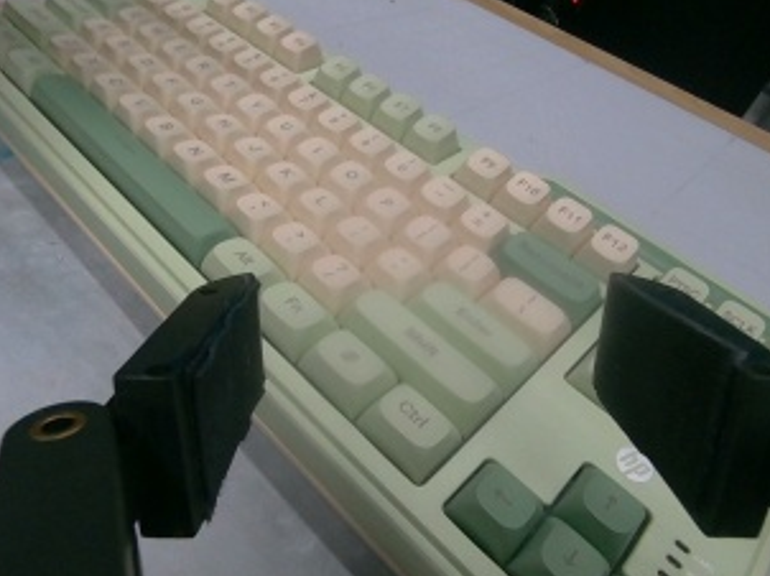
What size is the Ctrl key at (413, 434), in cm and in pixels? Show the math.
Real span ≈ 2.1 cm
Endpoints: (380, 400), (439, 460)
Span in pixels = √((439 - 380)² + (460 - 400)²) = 84 px
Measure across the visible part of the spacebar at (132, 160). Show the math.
Real span ≈ 1.8 cm
Endpoints: (111, 182), (147, 146)
Span in pixels = √((147 - 111)² + (182 - 146)²) = 51 px
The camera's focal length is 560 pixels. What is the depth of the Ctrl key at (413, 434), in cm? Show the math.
Distance from the camera = focal length × real span / span in pixels = 560 × 2.1 / 84 = 14.0 cm
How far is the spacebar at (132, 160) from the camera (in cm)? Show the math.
Distance from the camera = focal length × real span / span in pixels = 560 × 1.8 / 51 = 19.8 cm
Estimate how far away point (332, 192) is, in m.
0.203
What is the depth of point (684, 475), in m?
0.078
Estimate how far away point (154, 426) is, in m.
0.067
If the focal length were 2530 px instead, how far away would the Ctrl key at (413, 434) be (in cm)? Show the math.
Distance from the camera = focal length × real span / span in pixels = 2530 × 2.1 / 84 = 63.2 cm
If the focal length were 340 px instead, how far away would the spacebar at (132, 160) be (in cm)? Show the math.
Distance from the camera = focal length × real span / span in pixels = 340 × 1.8 / 51 = 12.0 cm
